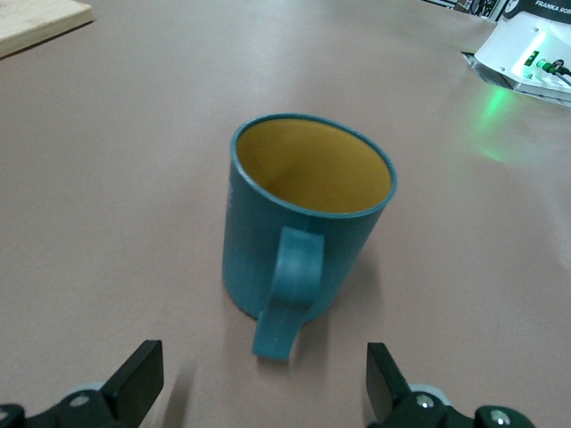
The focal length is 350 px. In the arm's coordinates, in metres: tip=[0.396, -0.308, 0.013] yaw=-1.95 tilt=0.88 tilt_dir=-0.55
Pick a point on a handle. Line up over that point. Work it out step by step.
Handle: at (296, 281)
Going straight down, the gripper lands at: (266, 348)
Offset right in the image: about 0.004 m
Offset up in the image: about 0.004 m
Image right, in the arm's axes = (cos(yaw), sin(yaw)) = (cos(-1.95), sin(-1.95)) = (-0.370, -0.929)
Image up, in the arm's axes = (-sin(yaw), cos(yaw)) = (0.929, -0.370)
Move = offset right * image right + offset up * image up = 0.004 * (-0.370, -0.929) + 0.004 * (0.929, -0.370) = (0.002, -0.005) m
Target = tip + move = (0.396, -0.308) + (0.002, -0.005) = (0.398, -0.313) m
Distance to move = sqrt(0.002^2 + (-0.005)^2) = 0.005 m
Already lined up (within 0.02 m)? 0.005 < 0.02, so yes
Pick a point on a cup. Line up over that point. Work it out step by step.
Cup: at (312, 183)
Going straight down, the gripper lands at: (266, 348)
Offset right in the image: about 0.021 m
Offset up in the image: about 0.095 m
Image right, in the arm's axes = (cos(yaw), sin(yaw)) = (cos(-1.95), sin(-1.95)) = (-0.370, -0.929)
Image up, in the arm's axes = (-sin(yaw), cos(yaw)) = (0.929, -0.370)
Move = offset right * image right + offset up * image up = 0.021 * (-0.370, -0.929) + 0.095 * (0.929, -0.370) = (0.080, -0.055) m
Target = tip + move = (0.396, -0.308) + (0.080, -0.055) = (0.476, -0.363) m
Distance to move = sqrt(0.080^2 + (-0.055)^2) = 0.097 m
Already lined up (within 0.02 m)? 0.097 >= 0.02, so no
